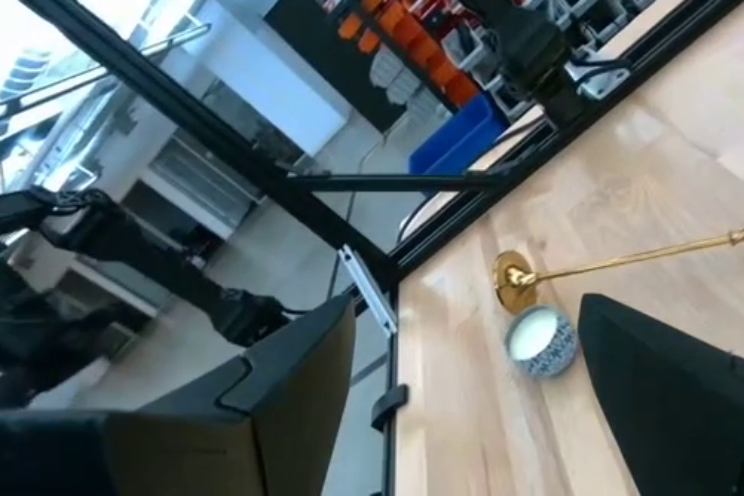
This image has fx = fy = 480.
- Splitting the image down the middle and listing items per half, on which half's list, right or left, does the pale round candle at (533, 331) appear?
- right
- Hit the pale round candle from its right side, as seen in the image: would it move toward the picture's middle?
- yes
